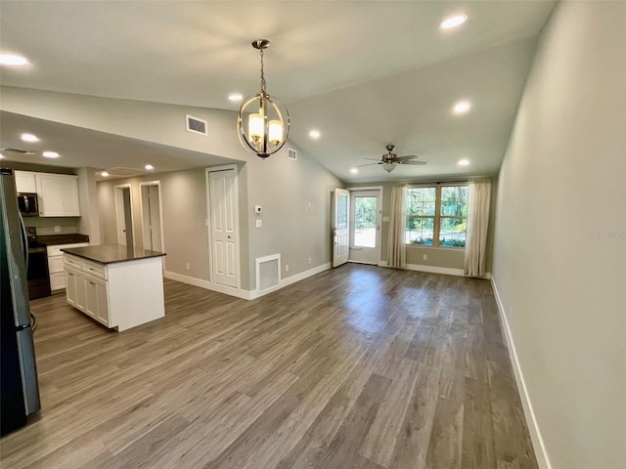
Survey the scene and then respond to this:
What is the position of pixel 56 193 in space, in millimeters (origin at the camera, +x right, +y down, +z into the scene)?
(-4770, -754, 4863)

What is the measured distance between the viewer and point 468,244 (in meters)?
5.96

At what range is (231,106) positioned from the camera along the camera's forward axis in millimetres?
3516

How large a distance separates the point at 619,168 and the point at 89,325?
4.88m

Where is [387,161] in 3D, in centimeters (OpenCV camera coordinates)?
(122, -119, 427)

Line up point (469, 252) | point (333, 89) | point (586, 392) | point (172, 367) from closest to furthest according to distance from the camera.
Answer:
point (586, 392)
point (172, 367)
point (333, 89)
point (469, 252)

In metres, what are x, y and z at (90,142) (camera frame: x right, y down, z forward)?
(-2.61, -1.08, 3.07)

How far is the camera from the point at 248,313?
3.85 m

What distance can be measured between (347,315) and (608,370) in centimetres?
303

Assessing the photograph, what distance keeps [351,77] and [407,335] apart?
119 inches

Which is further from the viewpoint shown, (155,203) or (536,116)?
(155,203)

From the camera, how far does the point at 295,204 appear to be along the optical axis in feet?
17.8

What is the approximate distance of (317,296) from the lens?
4.60m

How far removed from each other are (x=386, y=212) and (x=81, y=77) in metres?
6.31

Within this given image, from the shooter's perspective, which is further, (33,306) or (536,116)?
(33,306)

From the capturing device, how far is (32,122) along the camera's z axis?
2389 mm

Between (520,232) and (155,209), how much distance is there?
6852mm

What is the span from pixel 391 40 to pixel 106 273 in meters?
3.82

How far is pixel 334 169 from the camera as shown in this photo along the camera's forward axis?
6.43 metres

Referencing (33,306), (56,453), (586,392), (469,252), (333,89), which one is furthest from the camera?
(469,252)

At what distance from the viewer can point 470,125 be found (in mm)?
3750

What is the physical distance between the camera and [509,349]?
2.80m
